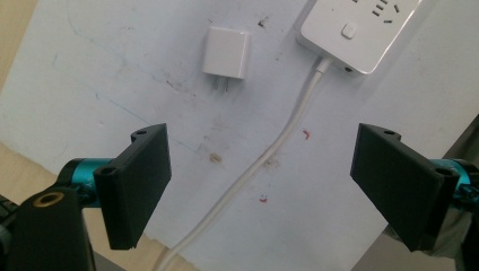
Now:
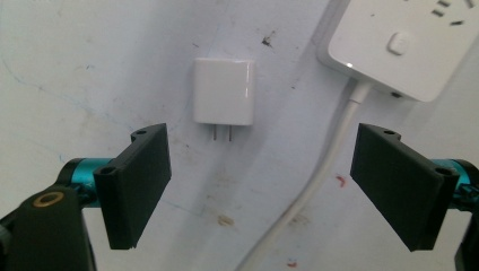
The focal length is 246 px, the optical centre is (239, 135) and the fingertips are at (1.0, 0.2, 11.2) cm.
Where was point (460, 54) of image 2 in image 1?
[390, 43]
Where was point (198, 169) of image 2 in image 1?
[200, 114]
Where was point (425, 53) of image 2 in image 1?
[367, 39]
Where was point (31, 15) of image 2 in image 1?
out of view
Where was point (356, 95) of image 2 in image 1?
[320, 67]
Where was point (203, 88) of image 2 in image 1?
[212, 48]
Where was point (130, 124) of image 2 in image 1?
[153, 74]
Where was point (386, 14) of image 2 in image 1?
[342, 10]
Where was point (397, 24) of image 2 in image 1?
[348, 17]
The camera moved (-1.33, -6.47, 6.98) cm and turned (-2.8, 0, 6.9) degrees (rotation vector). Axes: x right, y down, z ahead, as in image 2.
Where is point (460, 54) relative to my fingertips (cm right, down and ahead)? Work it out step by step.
Match in image 1: (390, 43)
Lens distortion: small
Without the rotation = (390, 43) rotated by (2.8, 0, -6.9) degrees = (380, 11)
Parallax in x = 380 - 460 = -80 px
Pixels from centre = 380 - 239 = 141 px
Depth = (focal length * move right - pixels from centre * move ahead) / parallax = (246 * (-1.33) - 141 * 6.98) / (-80) = (-327.18 - 984.18) / (-80) = -1311.36 / (-80) = 16.4 cm
Right of the camera ≈ 14.9 cm
Down from the camera ≈ -5.5 cm
Offset = (right, down, depth) - fingertips = (14.9, -5.5, 16.4) - (1.0, 0.2, 11.2) = (13.9, -5.7, 5.2) cm
Between the fingers? no
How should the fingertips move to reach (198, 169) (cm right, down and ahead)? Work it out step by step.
Match in image 1: (200, 114)
Lens distortion: small
Without the rotation = (200, 114) rotated by (2.8, 0, -6.9) degrees = (197, 107)
Parallax in y = 107 - 169 = -62 px
Pixels from centre = 107 - 135 = -28 px
Depth = (focal length * move down - pixels from centre * move ahead) / parallax = (246 * (-6.47) - (-28) * 6.98) / (-62) = (-1591.62 - (-195.44)) / (-62) = -1396.18 / (-62) = 22.5 cm
Right of the camera = (x - centre x) * depth / focal length = (198 - 239) * 22.5 / 246 = -3.8 cm
Down from the camera = (y - centre y) * depth / focal length = (169 - 135) * 22.5 / 246 = 3.1 cm
Offset = (right, down, depth) - fingertips = (-3.8, 3.1, 22.5) - (1.0, 0.2, 11.2) = (-4.8, 2.9, 11.3) cm
Between the fingers? no
